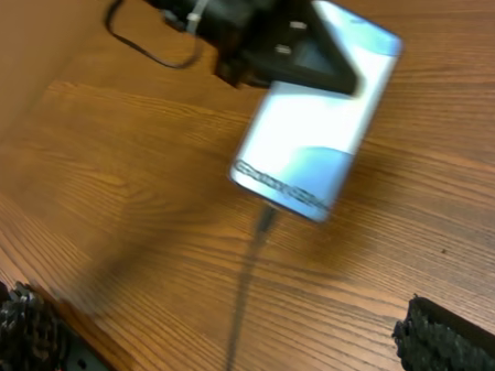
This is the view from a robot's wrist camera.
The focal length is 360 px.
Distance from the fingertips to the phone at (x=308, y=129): 18.9 cm.
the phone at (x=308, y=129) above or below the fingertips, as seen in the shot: Above.
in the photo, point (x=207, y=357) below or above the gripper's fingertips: Below.
